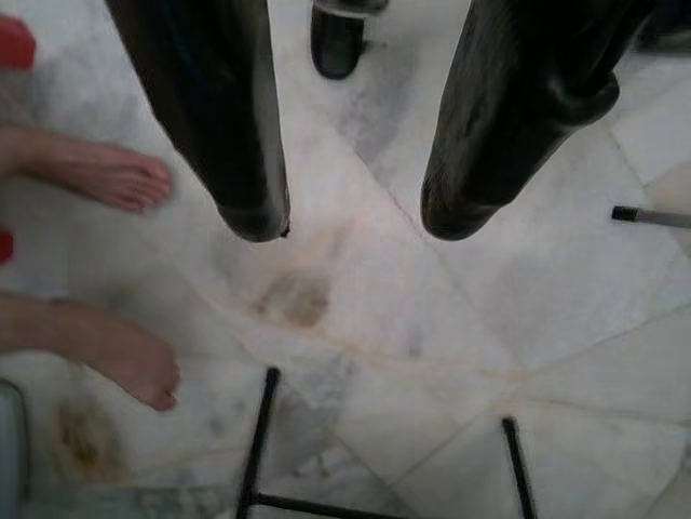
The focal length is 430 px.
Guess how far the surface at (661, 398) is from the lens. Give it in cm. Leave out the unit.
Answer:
77.5
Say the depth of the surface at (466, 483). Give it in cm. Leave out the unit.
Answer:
77.2
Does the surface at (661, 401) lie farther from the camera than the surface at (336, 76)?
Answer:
yes
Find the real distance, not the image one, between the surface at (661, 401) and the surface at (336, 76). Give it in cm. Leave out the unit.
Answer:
79.3
